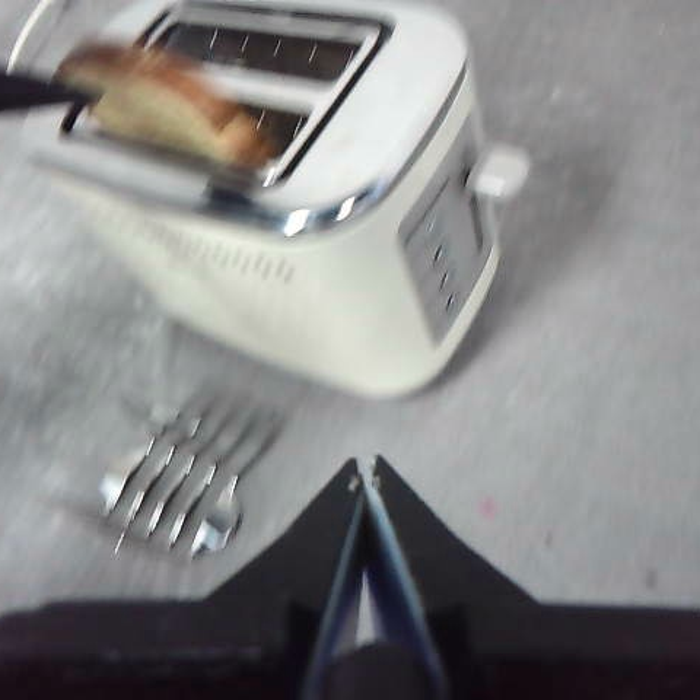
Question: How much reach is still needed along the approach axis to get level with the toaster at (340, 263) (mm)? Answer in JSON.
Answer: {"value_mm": 199}

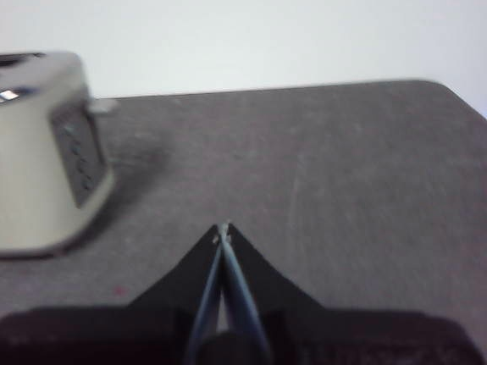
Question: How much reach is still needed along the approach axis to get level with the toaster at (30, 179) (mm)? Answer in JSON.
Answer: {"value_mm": 214}

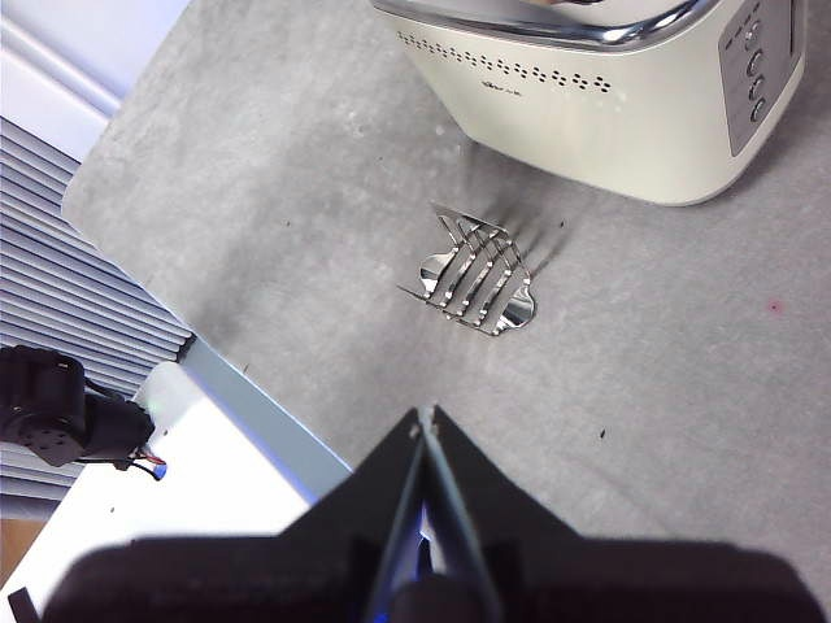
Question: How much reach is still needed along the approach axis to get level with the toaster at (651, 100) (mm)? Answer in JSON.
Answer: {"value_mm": 228}

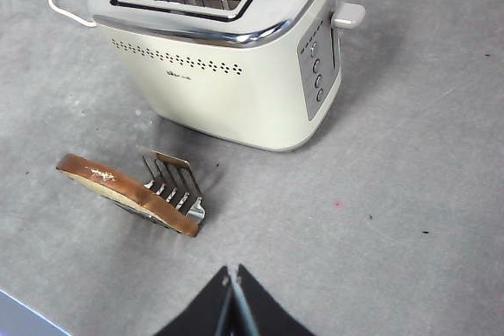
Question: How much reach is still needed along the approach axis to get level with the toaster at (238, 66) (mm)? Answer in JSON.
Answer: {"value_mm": 277}

